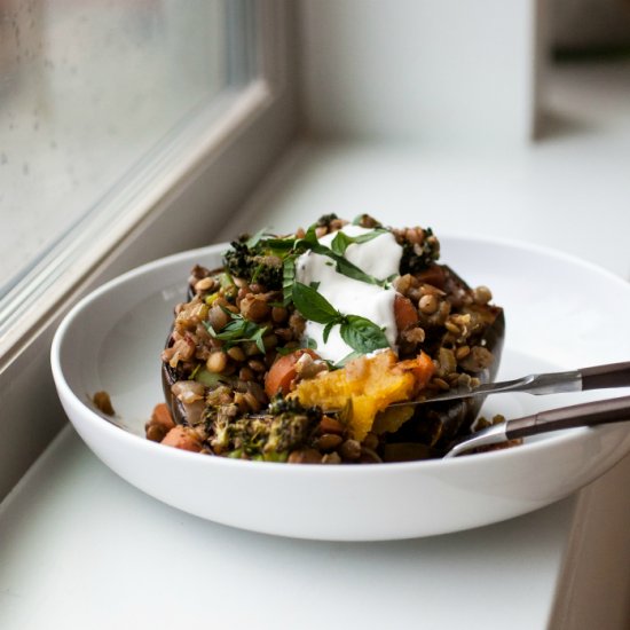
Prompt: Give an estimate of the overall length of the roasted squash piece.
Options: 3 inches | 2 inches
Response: 2 inches

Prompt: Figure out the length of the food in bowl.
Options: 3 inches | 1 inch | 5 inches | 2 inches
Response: 5 inches

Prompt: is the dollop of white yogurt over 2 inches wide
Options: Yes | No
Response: No

